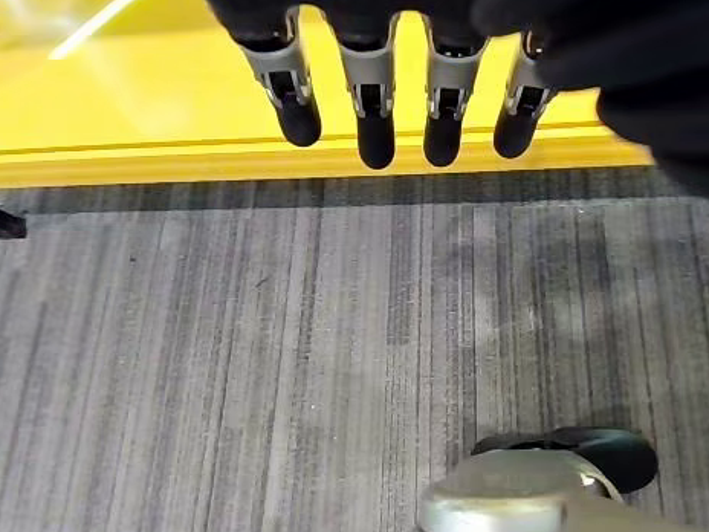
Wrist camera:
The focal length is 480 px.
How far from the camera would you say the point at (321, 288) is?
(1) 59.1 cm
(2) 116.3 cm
(1) 59.1 cm
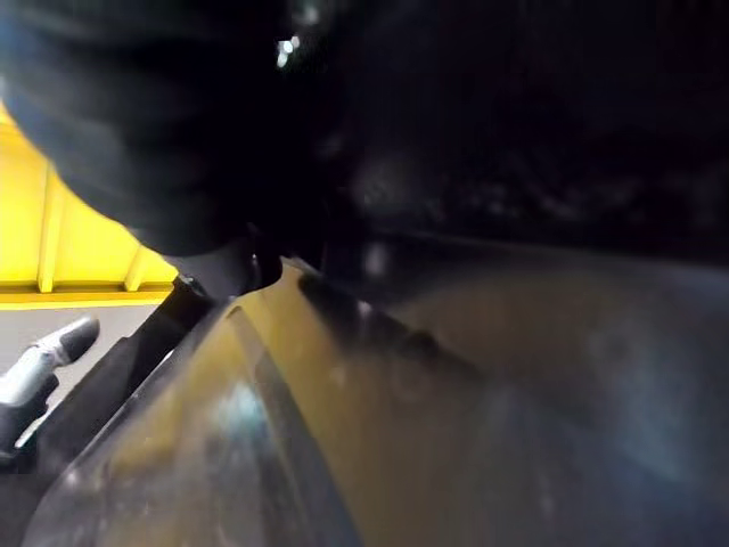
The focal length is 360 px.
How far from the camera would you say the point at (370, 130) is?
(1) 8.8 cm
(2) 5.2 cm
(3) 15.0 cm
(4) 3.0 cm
(1) 8.8 cm
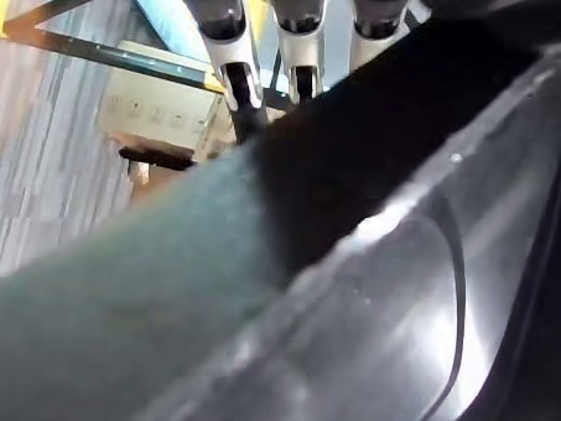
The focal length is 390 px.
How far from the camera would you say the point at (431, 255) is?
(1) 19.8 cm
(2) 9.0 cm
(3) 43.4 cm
(2) 9.0 cm
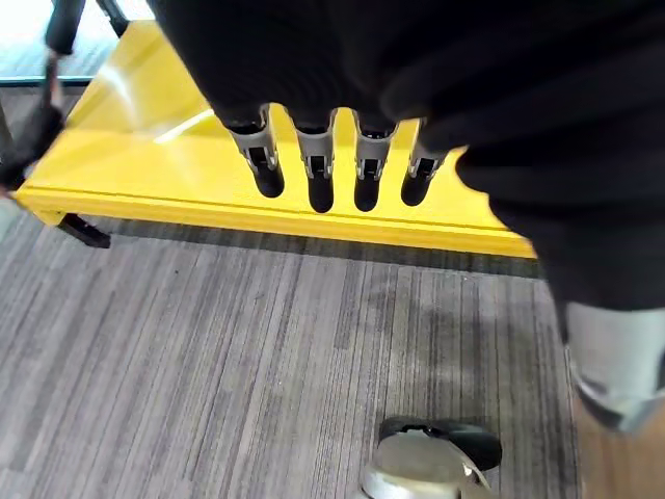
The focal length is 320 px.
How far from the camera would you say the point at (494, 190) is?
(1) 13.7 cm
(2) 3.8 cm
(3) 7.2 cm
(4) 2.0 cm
(3) 7.2 cm
